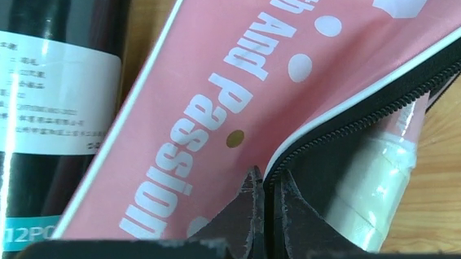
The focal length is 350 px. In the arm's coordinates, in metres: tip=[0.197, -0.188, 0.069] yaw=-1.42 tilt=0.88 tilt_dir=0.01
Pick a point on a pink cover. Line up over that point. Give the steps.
Pink cover: pixel (309, 11)
Where the gripper would land: (253, 159)
Offset right in the image ≈ 0.019 m
Offset up in the image ≈ 0.073 m
Image right, in the arm's axes = (cos(yaw), sin(yaw)) = (cos(-1.42), sin(-1.42)) = (0.150, -0.989)
Image up, in the arm's axes = (-sin(yaw), cos(yaw)) = (0.989, 0.150)
Move = offset right × image right + offset up × image up = 0.019 × (0.150, -0.989) + 0.073 × (0.989, 0.150) = (0.075, -0.008) m
Target = tip + move = (0.197, -0.188) + (0.075, -0.008) = (0.272, -0.196) m
Length of the move = √(0.075² + (-0.008)²) = 0.075 m
Already lined up (within 0.02 m)? 0.075 ≥ 0.02, so no
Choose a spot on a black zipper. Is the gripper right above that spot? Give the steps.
Black zipper: pixel (426, 78)
Where the gripper would land: (253, 159)
Offset right in the image ≈ 0.047 m
Offset up in the image ≈ 0.037 m
Image right, in the arm's axes = (cos(yaw), sin(yaw)) = (cos(-1.42), sin(-1.42)) = (0.150, -0.989)
Image up, in the arm's axes = (-sin(yaw), cos(yaw)) = (0.989, 0.150)
Move = offset right × image right + offset up × image up = 0.047 × (0.150, -0.989) + 0.037 × (0.989, 0.150) = (0.044, -0.041) m
Target = tip + move = (0.197, -0.188) + (0.044, -0.041) = (0.241, -0.229) m
Length of the move = √(0.044² + (-0.041)²) = 0.060 m
Lined up (within 0.02 m)? 0.060 ≥ 0.02, so no
